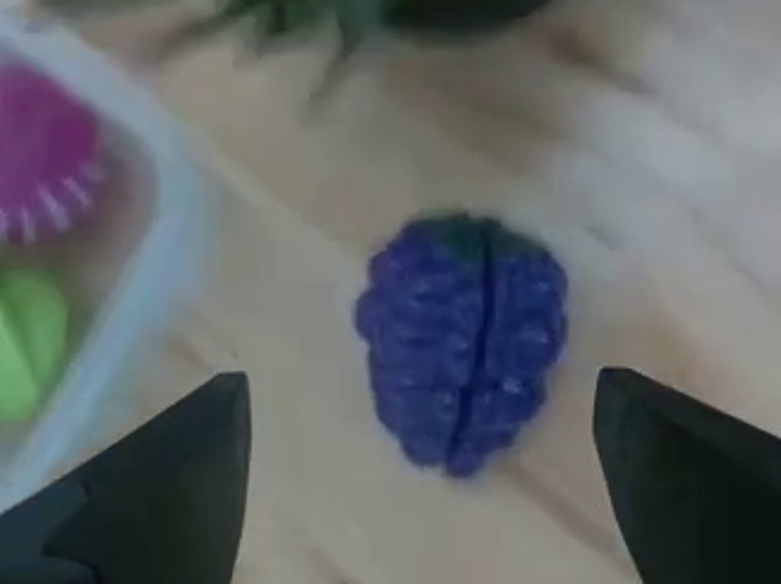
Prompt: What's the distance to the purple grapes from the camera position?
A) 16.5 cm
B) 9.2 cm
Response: A)

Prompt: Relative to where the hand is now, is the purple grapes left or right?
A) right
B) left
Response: A)

